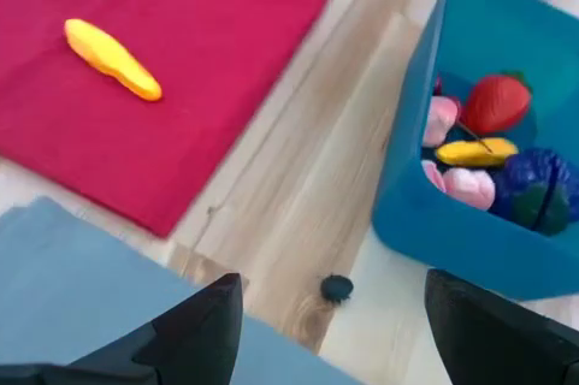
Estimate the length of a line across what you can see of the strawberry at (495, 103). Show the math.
True size ~ 3.8 cm
Opposite edges: (495, 75), (495, 131)
Size in pixels = 131 - 75 = 56 px
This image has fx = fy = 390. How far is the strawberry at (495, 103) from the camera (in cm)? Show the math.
Depth = focal length * true size / size in pixels = 390 * 3.8 / 56 = 26.5 cm
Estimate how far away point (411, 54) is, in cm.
30.1
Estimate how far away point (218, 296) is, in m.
0.09
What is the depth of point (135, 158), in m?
0.20
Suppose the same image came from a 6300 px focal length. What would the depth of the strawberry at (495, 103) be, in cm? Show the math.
Depth = focal length * true size / size in pixels = 6300 * 3.8 / 56 = 427.5 cm
